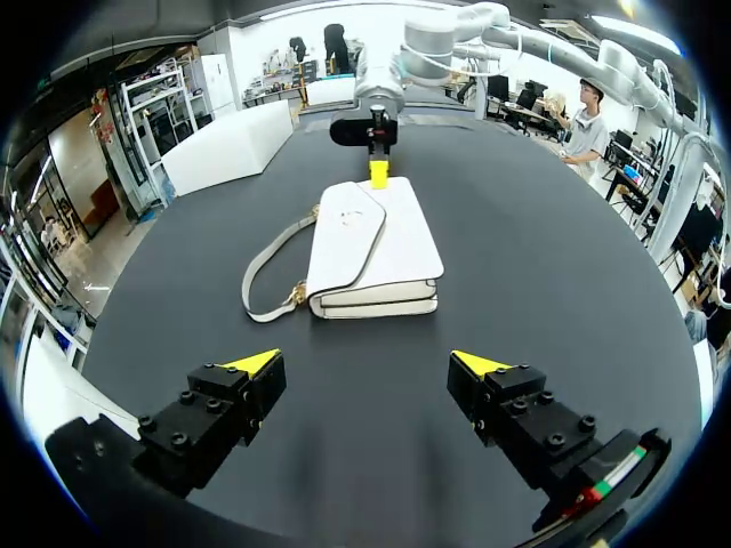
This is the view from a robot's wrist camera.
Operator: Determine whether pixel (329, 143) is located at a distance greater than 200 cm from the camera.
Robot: nope
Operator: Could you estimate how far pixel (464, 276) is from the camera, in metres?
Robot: About 0.30 m.
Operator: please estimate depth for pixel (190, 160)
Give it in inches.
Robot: I'd estimate 19 in.
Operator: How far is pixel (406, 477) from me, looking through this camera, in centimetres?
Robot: That's 15 cm.
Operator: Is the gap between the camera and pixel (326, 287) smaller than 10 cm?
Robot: nope
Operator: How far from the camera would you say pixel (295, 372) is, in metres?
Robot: Somewhere near 0.23 m.
